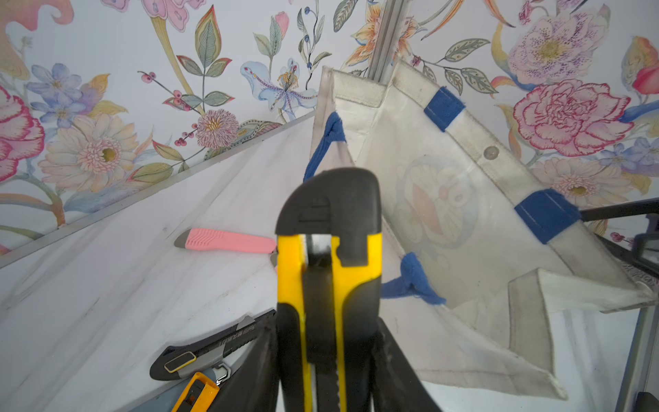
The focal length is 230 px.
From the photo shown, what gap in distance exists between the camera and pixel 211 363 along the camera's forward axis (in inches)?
11.56

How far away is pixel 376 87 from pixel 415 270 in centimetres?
19.8

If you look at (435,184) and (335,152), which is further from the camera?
(435,184)

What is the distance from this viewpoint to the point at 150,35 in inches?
12.62

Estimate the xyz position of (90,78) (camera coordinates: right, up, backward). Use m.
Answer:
(-0.314, 0.153, -0.307)

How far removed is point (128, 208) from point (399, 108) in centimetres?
47.0

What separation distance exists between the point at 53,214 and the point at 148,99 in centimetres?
23.2

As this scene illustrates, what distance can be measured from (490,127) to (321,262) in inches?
24.28

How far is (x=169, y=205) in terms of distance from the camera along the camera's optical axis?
41.2 centimetres

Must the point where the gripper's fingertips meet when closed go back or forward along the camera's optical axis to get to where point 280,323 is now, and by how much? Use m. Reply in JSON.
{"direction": "back", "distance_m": 0.019}

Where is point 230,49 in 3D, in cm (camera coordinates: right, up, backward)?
(-16.8, 24.7, -40.3)

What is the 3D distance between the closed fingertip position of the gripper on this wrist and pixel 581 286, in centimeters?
19.4

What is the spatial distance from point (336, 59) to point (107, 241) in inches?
22.73

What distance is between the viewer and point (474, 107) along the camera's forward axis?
537 millimetres

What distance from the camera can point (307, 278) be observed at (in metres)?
0.073

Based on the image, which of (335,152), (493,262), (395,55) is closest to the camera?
(335,152)

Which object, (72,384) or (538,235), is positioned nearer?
(538,235)

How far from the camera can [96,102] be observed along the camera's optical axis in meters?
0.326

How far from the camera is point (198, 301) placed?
1.114 feet

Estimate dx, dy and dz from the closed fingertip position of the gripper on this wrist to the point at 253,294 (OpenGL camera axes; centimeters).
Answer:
(-11.2, -8.3, -25.7)

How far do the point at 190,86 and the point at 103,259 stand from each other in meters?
0.292

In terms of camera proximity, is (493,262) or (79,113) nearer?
(493,262)

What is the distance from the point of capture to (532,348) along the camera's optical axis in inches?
5.81

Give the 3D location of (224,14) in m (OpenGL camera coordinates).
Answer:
(-0.160, 0.274, -0.362)

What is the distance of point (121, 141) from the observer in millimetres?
376

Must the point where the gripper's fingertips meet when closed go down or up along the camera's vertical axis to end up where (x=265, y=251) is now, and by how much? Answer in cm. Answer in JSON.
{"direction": "down", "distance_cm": 2.8}

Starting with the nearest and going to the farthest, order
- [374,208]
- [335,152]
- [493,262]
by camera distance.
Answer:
[374,208] → [335,152] → [493,262]
